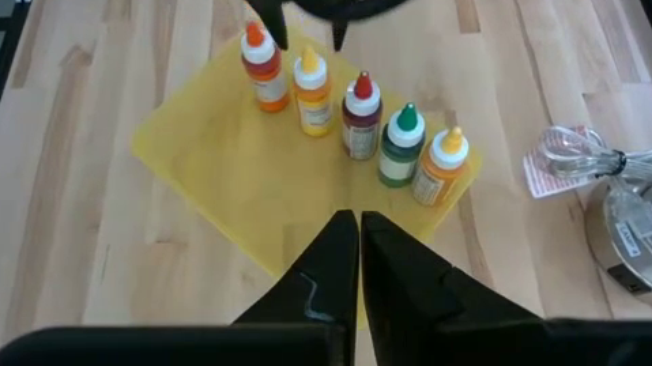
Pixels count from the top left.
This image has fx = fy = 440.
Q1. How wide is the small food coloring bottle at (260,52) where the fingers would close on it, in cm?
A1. Roughly 3.0 centimetres.

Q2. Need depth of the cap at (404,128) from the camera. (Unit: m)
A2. Roughly 0.336 metres.

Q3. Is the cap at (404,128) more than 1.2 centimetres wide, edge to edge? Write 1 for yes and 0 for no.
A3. 1

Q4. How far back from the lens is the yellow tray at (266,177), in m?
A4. Roughly 0.433 metres.

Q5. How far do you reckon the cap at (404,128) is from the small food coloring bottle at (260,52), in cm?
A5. Roughly 14.1 centimetres.

